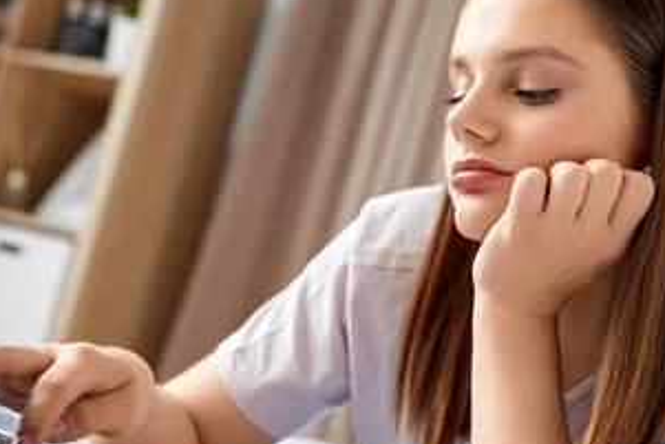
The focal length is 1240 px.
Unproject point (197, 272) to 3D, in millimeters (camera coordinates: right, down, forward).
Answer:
(-320, 121, 2961)

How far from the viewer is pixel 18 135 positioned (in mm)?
3053

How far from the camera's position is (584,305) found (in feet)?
3.67

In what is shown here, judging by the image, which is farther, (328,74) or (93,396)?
(328,74)

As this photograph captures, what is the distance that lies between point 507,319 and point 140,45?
6.63 ft

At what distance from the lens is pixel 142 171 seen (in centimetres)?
289

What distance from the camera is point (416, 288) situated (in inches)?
45.5

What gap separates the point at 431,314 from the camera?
3.76 feet

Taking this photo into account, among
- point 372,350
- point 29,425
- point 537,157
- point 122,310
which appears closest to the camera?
point 29,425

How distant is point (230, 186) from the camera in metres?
2.98

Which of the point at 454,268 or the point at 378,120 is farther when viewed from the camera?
the point at 378,120

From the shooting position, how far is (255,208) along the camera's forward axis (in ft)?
9.84

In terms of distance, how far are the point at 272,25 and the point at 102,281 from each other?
0.83 m

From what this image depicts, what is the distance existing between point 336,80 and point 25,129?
77 centimetres

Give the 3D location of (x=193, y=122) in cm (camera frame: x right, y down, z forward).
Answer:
(-34, -24, 304)

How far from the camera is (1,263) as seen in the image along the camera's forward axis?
287cm

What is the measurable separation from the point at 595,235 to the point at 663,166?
0.12 metres

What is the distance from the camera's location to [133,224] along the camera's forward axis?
289cm

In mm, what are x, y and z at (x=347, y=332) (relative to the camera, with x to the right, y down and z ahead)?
(15, 107, 1198)

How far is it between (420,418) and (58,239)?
1839mm

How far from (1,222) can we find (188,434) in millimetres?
1943

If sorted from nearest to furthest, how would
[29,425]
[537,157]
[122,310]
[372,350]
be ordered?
[29,425]
[537,157]
[372,350]
[122,310]

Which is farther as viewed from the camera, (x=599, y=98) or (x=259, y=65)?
(x=259, y=65)
